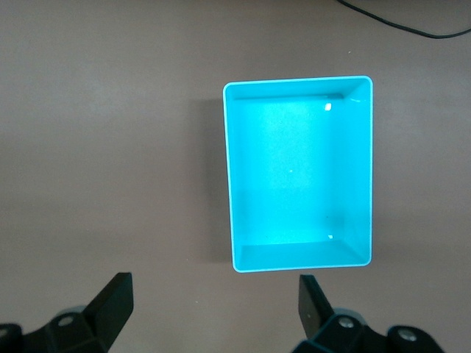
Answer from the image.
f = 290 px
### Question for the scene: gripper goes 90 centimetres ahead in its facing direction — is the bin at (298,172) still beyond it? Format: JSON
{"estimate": false}

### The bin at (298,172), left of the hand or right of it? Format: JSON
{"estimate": "right"}

